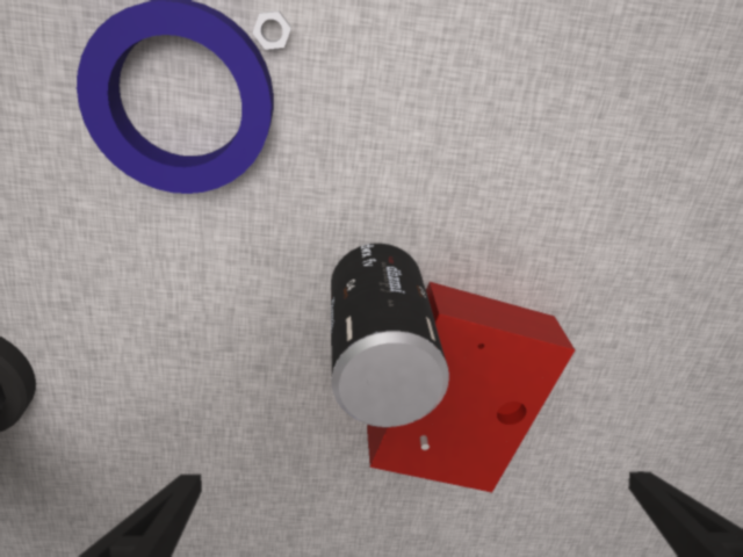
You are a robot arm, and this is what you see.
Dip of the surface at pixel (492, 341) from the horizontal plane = 0 deg
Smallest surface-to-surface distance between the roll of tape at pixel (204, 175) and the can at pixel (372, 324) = 91 mm
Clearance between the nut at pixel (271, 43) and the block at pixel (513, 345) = 189 mm
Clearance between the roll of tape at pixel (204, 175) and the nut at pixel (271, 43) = 4 mm
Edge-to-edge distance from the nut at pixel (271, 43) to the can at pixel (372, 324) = 139 mm
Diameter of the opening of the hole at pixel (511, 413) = 22 mm
